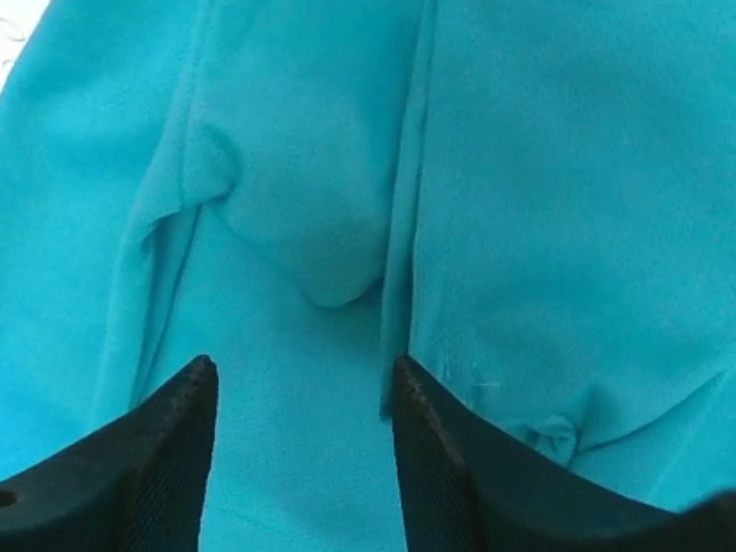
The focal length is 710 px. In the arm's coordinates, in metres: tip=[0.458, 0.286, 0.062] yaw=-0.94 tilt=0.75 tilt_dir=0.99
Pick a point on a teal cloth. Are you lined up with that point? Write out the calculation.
Teal cloth: at (516, 115)
Going straight down, the gripper lands at: (346, 331)
Offset right in the image ≈ 0.040 m
Offset up in the image ≈ 0.054 m
Image right, in the arm's axes = (cos(yaw), sin(yaw)) = (cos(-0.94), sin(-0.94)) = (0.590, -0.808)
Image up, in the arm's axes = (-sin(yaw), cos(yaw)) = (0.808, 0.590)
Move = offset right × image right + offset up × image up = 0.040 × (0.590, -0.808) + 0.054 × (0.808, 0.590) = (0.067, 0.000) m
Goal = tip + move = (0.458, 0.286) + (0.067, 0.000) = (0.525, 0.286) m
Distance to move = √(0.067² + 0.000²) = 0.067 m
Lined up (within 0.02 m)? 0.067 ≥ 0.02, so no
